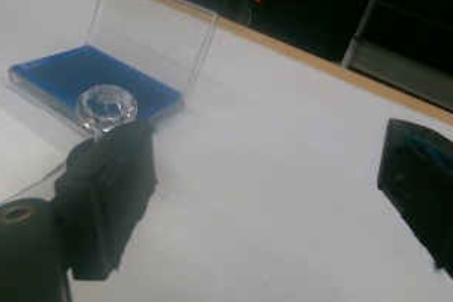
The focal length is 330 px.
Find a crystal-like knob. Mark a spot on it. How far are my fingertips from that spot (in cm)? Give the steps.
Where the fingertips would meet: pixel (266, 155), depth ≈ 11.2 cm
Crystal-like knob: pixel (107, 107), depth ≈ 19.3 cm
Ahead = object depth − fingertip depth = 19.3 − 11.2 = 8.1 cm
Right of the fingertips ≈ -8.7 cm
Down from the fingertips ≈ -2.2 cm
Total distance = √(ahead² + right² + down²) = √(8.1² + (-8.7)² + (-2.2)²) = 12.1 cm
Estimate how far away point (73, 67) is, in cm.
31.7
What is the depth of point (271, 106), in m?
0.365
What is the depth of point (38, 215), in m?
0.060
